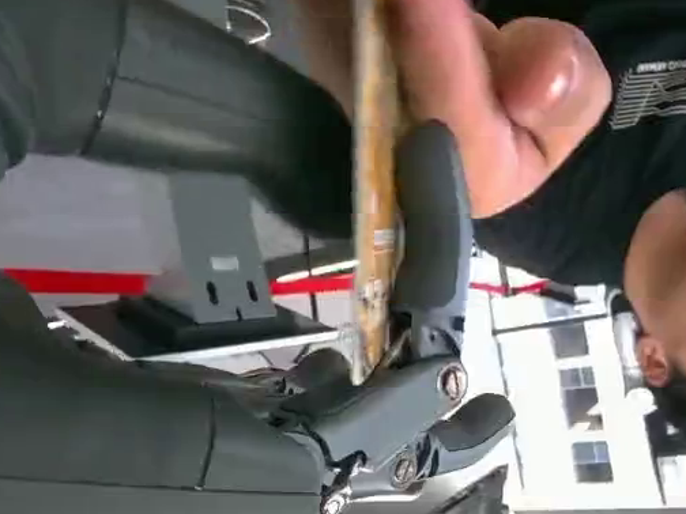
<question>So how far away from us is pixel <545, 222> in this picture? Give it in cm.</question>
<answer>69.1 cm</answer>
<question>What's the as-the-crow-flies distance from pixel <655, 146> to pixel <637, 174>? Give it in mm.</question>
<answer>42 mm</answer>
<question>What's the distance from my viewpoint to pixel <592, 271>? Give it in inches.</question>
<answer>28.6 in</answer>
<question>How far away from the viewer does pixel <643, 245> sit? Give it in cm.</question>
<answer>68.3 cm</answer>
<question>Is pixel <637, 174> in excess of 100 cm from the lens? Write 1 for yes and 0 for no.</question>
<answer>0</answer>
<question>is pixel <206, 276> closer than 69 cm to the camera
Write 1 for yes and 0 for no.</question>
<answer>0</answer>
